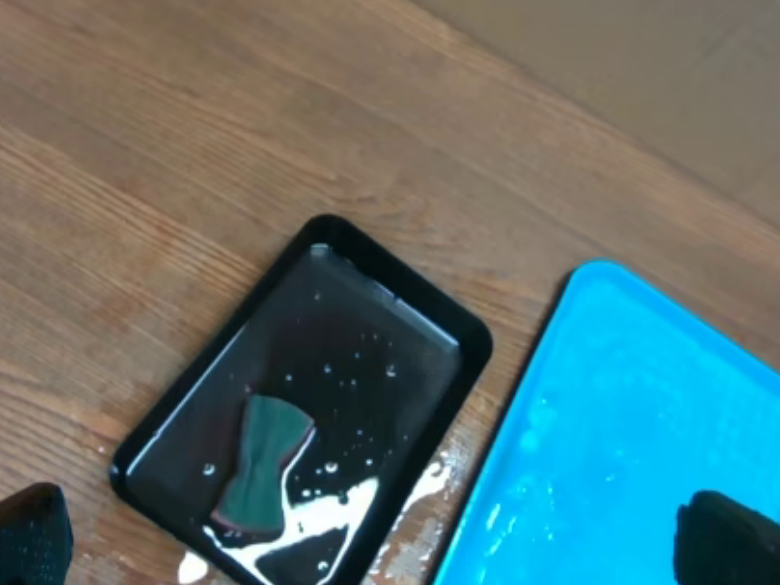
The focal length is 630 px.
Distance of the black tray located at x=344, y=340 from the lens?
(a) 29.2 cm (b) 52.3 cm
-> b
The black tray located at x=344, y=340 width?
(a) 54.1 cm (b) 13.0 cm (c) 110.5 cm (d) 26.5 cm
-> d
